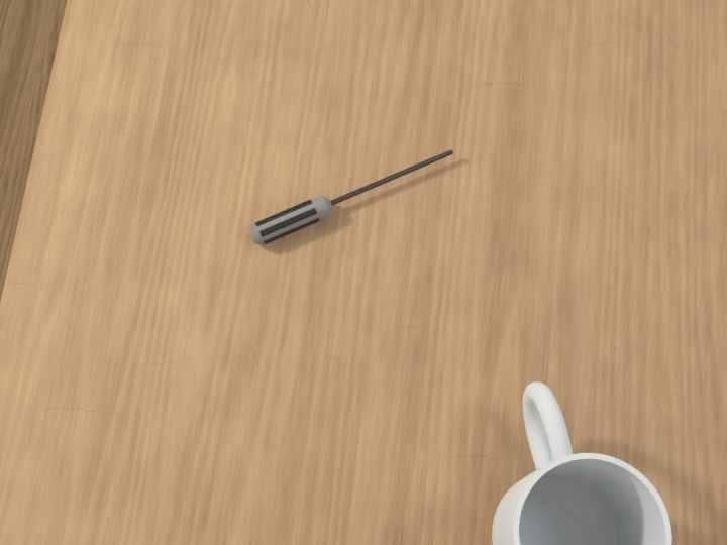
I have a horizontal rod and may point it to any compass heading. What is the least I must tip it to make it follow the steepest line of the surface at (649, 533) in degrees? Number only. 89
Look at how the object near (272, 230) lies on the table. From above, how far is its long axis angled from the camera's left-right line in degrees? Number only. 24
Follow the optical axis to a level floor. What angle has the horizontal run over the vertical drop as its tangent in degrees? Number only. 16
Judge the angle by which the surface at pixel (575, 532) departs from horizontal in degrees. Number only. 0
